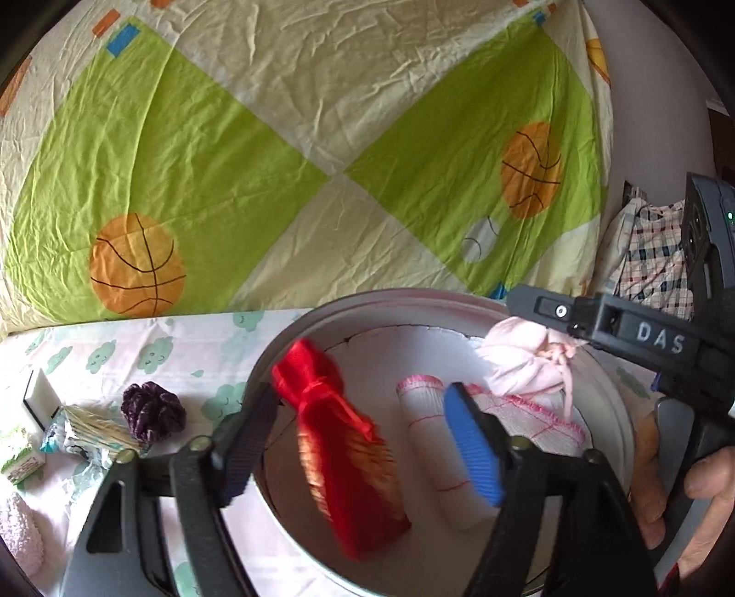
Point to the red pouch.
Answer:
[340,441]

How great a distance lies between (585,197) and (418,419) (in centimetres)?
47.0

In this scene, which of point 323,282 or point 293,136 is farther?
point 323,282

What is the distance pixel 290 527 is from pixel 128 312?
35.8cm

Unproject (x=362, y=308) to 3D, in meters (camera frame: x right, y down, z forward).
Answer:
(0.003, -0.005, 0.264)

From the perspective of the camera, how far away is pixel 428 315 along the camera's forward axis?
29.1cm

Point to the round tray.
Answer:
(616, 404)

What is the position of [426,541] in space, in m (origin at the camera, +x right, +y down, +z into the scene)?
(0.037, 0.126, 0.115)

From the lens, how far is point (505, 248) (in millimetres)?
380

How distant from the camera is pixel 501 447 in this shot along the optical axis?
0.07 meters

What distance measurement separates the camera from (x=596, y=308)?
8.6cm

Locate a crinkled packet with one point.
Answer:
(87, 436)

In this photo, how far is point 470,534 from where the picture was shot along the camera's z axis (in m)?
0.11

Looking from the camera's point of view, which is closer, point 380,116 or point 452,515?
point 452,515

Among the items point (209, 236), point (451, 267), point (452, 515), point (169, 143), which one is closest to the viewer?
point (452, 515)

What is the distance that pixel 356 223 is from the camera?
1.059 ft

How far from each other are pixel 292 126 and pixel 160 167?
143 millimetres

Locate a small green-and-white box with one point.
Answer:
(20,462)

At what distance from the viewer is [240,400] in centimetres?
21.9

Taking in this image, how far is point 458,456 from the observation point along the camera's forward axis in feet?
0.45

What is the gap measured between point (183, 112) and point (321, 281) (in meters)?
0.27
